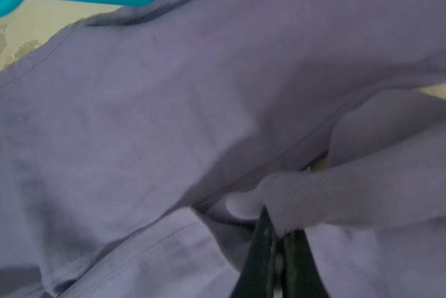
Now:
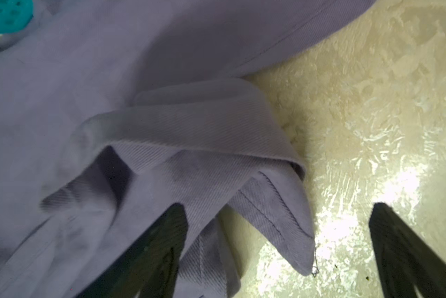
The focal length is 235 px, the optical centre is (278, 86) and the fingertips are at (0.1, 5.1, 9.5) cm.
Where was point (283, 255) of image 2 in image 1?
out of view
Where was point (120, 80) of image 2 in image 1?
[258, 75]
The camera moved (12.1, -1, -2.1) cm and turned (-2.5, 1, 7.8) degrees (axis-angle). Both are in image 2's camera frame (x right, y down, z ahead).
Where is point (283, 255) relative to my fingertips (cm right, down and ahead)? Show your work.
Same point in image 1: out of view, so can't triangulate
Depth ~ 18.5 cm
Right of the camera ~ 0.4 cm
Down from the camera ~ 12.4 cm
From the fingertips = (right, down, depth) - fingertips = (0.4, 12.4, 18.5) - (0.1, 5.1, 9.5) = (0.3, 7.3, 9.0) cm
Would closing now pinch that exact spot? no
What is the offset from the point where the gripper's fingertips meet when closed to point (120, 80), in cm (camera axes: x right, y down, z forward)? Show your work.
Same point in image 1: (258, 75)
Lens distortion: small
Corrected for the turn = (258, 75) rotated by (2.5, -1, -7.8) degrees = (252, 68)
Disparity in x = 252 - 120 = 132 px
Pixels from centre = 252 - 278 = -26 px
Depth = (focal length * move right - pixels from centre * move ahead) / disparity = (235 * 12.1 - (-26) * (-2.1)) / 132 = (2843.5 - 54.6) / 132 = 2788.9 / 132 = 21.1 cm
Right of the camera = (x - centre x) * depth / focal length = (120 - 278) * 21.1 / 235 = -14.2 cm
Down from the camera = (y - centre y) * depth / focal length = (80 - 86) * 21.1 / 235 = -0.5 cm
From the fingertips = (right, down, depth) - fingertips = (-14.2, -0.5, 21.1) - (0.1, 5.1, 9.5) = (-14.3, -5.6, 11.6) cm
Would closing now pinch that exact spot? no
